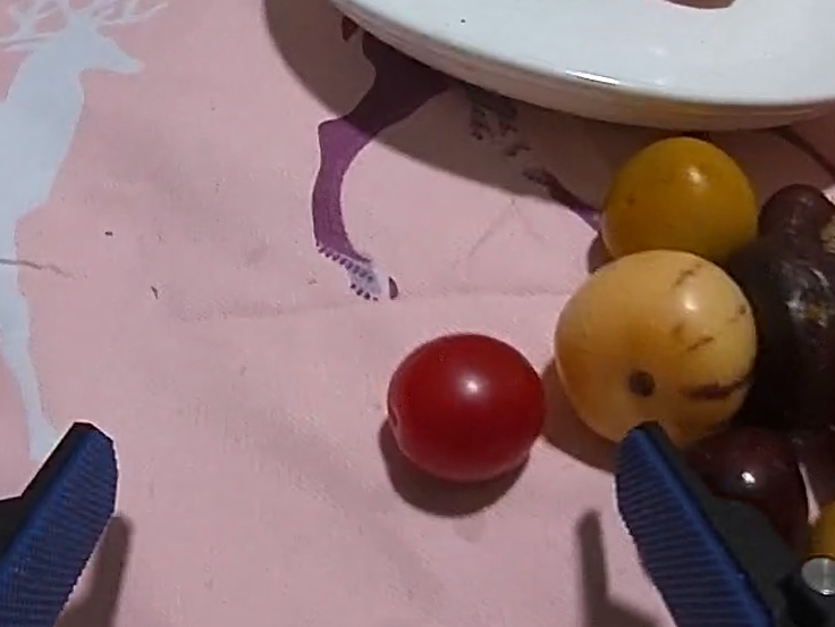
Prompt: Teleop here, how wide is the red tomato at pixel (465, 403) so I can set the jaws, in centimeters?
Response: About 3.0 centimeters, judging by the image.

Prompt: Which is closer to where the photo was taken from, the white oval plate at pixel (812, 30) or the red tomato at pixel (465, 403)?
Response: Looks like the red tomato.

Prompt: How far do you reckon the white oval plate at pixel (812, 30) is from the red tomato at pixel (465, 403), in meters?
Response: It's about 0.212 meters.

